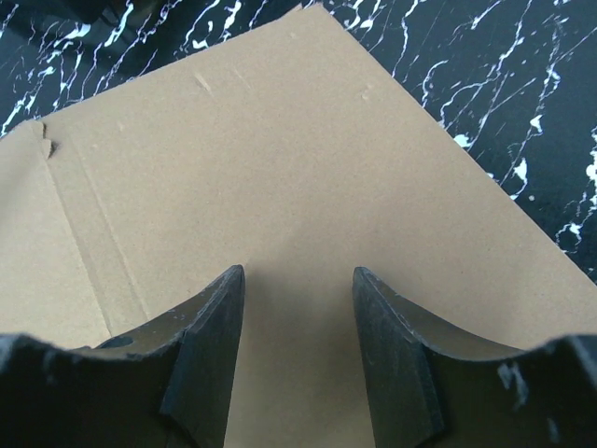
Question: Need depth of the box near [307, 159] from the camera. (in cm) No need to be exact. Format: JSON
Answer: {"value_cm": 18}

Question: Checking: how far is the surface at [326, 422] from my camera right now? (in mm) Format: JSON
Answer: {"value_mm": 141}

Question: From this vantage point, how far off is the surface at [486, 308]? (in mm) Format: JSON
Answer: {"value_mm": 151}

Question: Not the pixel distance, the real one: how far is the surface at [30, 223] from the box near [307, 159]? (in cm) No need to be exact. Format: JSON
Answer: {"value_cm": 14}

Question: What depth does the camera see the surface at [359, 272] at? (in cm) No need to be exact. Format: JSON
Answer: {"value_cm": 14}

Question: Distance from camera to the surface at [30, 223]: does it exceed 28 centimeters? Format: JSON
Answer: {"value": false}

